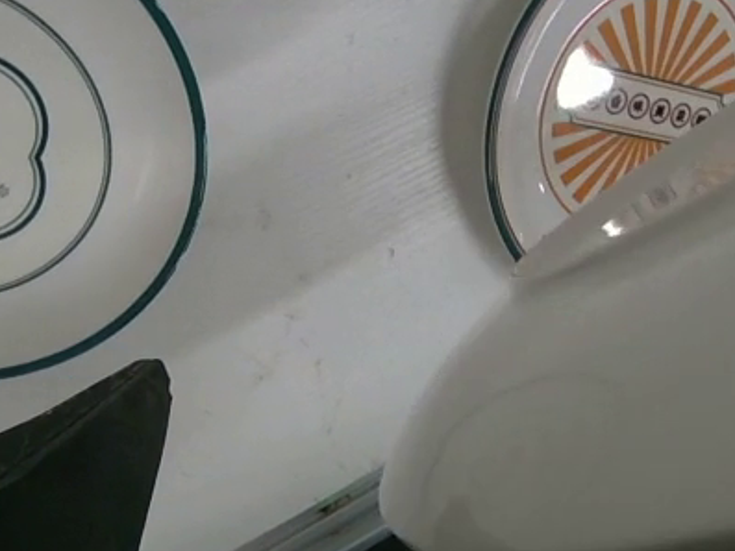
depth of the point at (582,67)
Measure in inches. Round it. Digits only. 13
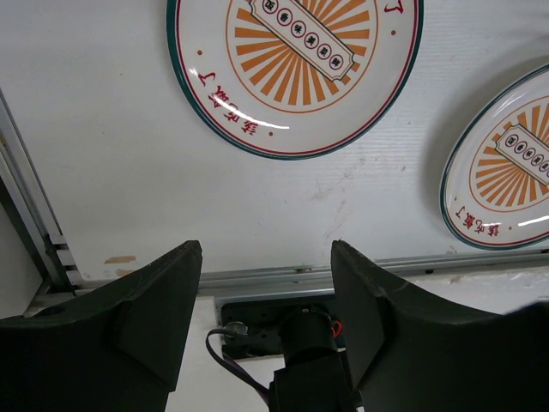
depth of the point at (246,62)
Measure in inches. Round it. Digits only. 10
